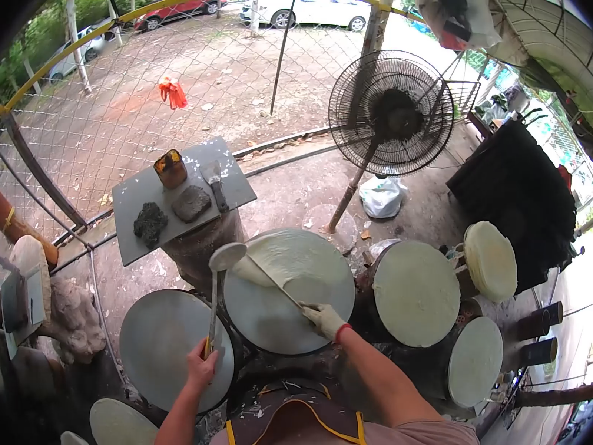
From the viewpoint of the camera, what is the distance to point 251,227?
1644mm

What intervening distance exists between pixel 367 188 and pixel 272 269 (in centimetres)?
142.2

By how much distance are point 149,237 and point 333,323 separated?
0.550 metres

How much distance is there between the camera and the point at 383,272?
0.706m

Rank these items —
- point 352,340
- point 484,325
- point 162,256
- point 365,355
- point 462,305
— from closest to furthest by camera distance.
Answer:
1. point 365,355
2. point 352,340
3. point 484,325
4. point 462,305
5. point 162,256

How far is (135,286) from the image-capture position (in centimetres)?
128.0

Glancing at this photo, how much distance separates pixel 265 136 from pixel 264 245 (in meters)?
1.819

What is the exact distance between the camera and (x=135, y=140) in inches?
84.86

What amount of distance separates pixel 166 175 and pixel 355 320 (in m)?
0.838

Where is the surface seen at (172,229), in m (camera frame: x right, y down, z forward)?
(-0.363, 0.018, 0.595)

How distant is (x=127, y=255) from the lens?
0.537 metres

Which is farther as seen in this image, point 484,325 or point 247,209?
point 247,209

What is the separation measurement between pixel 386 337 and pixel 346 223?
109.6 centimetres

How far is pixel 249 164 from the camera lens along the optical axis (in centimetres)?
191.0

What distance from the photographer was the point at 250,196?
68.4 centimetres

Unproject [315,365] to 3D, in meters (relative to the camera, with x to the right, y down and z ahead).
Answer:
(0.112, 0.882, 1.205)

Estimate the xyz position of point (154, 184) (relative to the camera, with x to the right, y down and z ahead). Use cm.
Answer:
(-47.2, -12.7, 64.0)

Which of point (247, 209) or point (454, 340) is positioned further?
point (247, 209)

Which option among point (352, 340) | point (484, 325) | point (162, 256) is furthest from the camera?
point (162, 256)

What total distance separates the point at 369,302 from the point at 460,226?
7.153 ft

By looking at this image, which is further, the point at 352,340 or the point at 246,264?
the point at 246,264

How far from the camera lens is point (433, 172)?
2.321 m

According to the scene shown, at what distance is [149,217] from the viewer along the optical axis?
0.568m
